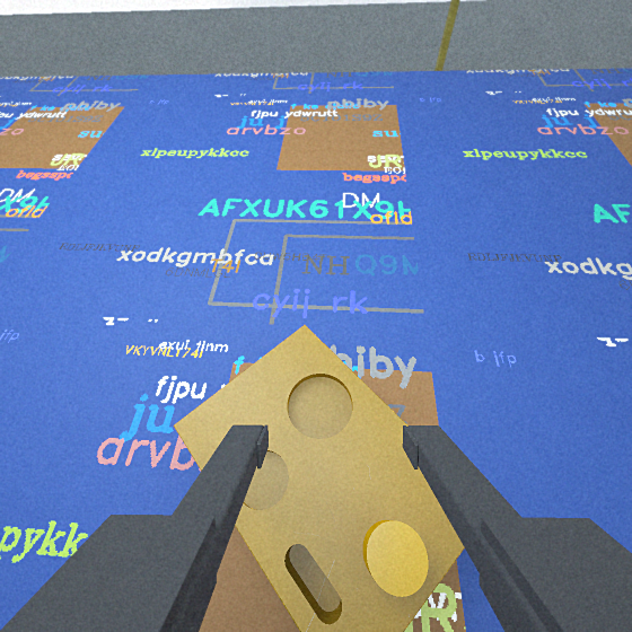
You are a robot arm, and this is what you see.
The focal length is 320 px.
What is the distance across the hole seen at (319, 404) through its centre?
3.9 cm.
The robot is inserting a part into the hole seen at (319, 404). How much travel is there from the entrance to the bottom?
0.6 cm.
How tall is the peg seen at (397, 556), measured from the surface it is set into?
1.9 cm.
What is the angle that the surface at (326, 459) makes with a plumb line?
90°.
